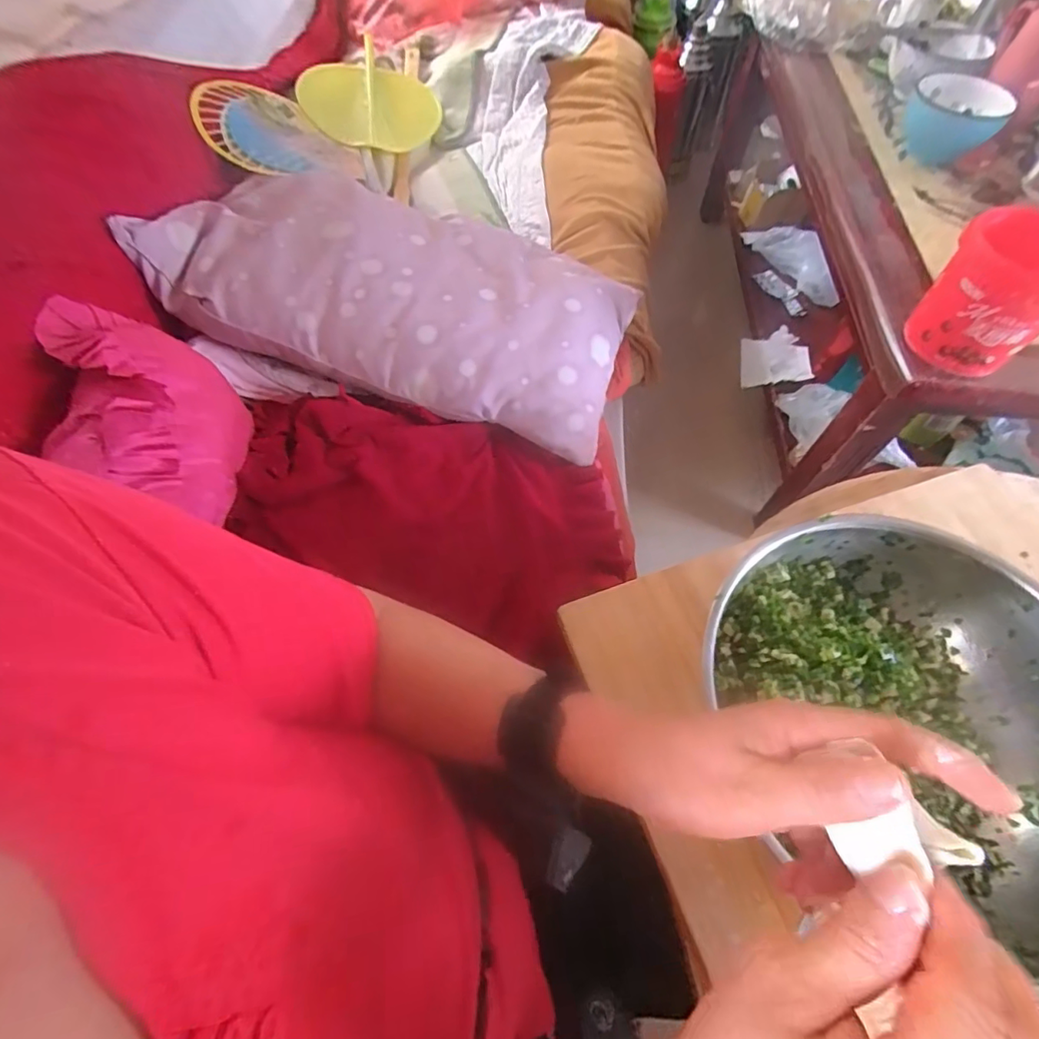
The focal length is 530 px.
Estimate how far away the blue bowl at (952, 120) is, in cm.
86.1
